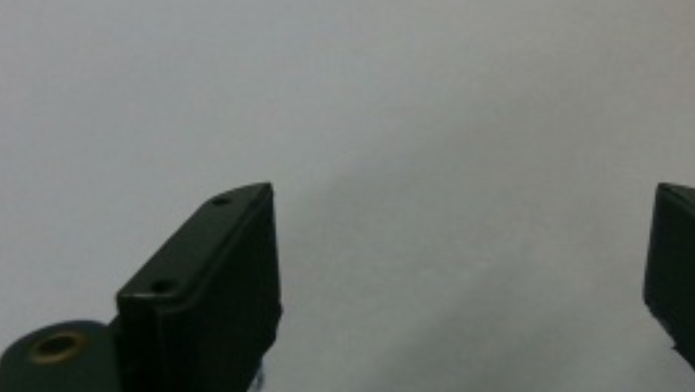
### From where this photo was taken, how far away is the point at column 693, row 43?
~15.4 centimeters

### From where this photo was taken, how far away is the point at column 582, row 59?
~16.4 centimeters

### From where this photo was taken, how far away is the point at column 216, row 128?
~19.6 centimeters

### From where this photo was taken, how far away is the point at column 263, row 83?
~20.0 centimeters

